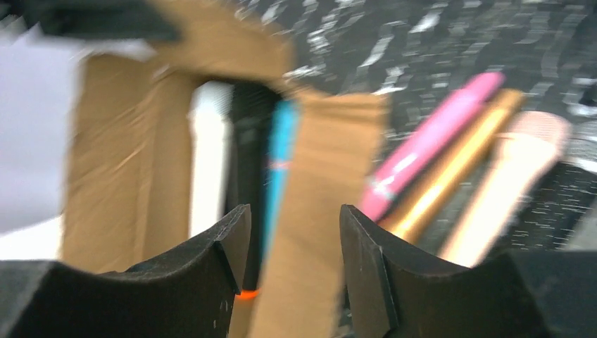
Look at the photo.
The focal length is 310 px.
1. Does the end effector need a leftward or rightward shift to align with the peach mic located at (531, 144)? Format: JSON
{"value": "right"}
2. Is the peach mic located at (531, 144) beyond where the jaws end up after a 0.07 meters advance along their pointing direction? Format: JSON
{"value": true}
